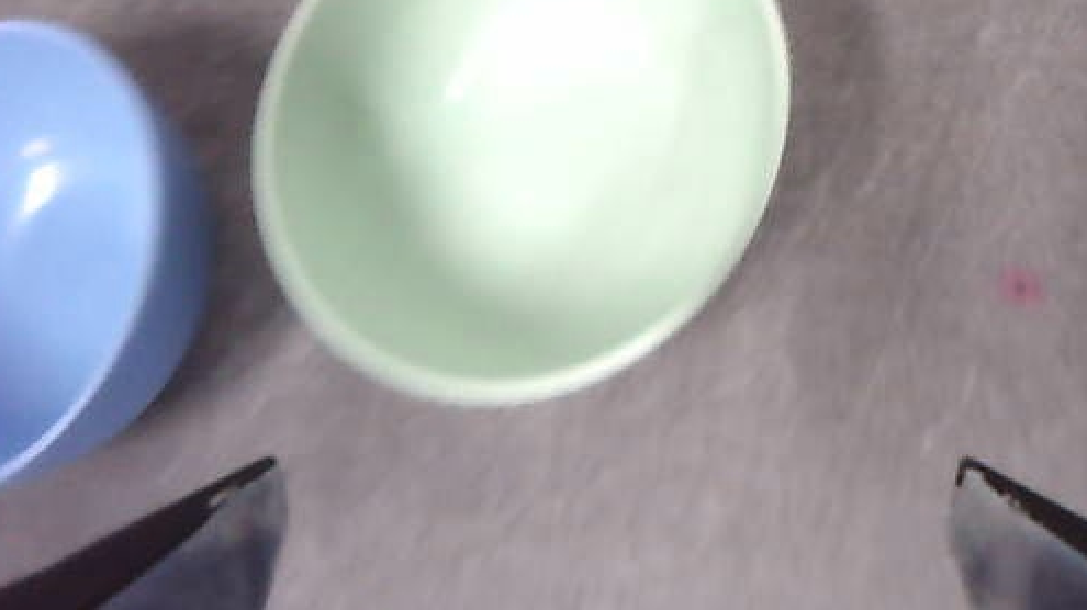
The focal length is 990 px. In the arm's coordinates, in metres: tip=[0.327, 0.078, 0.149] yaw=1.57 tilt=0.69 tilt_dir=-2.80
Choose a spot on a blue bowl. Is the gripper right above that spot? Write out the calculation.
Blue bowl: at (20, 255)
Spot straight below the gripper: (747, 526)
Offset right in the picture ≈ -0.241 m
Offset up in the picture ≈ 0.087 m
Picture right, in the arm's axes = (cos(yaw), sin(yaw)) = (cos(1.57), sin(1.57)) = (0.001, 1.000)
Picture up, in the arm's axes = (-sin(yaw), cos(yaw)) = (-1.000, 0.001)
Move = offset right × picture right + offset up × picture up = -0.241 × (0.001, 1.000) + 0.087 × (-1.000, 0.001) = (-0.087, -0.241) m
Target = tip + move = (0.327, 0.078) + (-0.087, -0.241) = (0.240, -0.163) m
Distance to move = √((-0.087)² + (-0.241)²) = 0.256 m
Lined up (within 0.02 m)? 0.256 ≥ 0.02, so no
